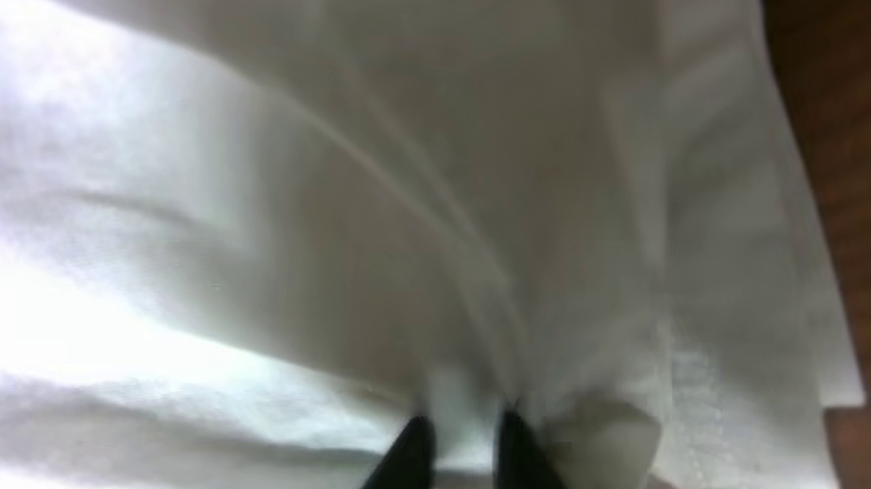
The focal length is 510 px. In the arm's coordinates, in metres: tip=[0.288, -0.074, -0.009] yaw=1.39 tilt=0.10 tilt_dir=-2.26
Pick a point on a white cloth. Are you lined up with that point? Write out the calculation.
White cloth: at (381, 216)
Going straight down, the gripper lands at: (464, 456)
Error right in the image ≈ -0.013 m
Error up in the image ≈ 0.046 m
Image right, in the arm's axes = (cos(yaw), sin(yaw)) = (cos(1.39), sin(1.39)) = (0.180, 0.984)
Image up, in the arm's axes = (-sin(yaw), cos(yaw)) = (-0.984, 0.180)
Move = error right · image right + error up · image up = -0.013 · (0.180, 0.984) + 0.046 · (-0.984, 0.180) = (-0.048, -0.005) m
Goal = tip + move = (0.288, -0.074) + (-0.048, -0.005) = (0.240, -0.079) m
Distance to move = √((-0.048)² + (-0.005)²) = 0.048 m
Lined up (within 0.02 m)? 0.048 ≥ 0.02, so no
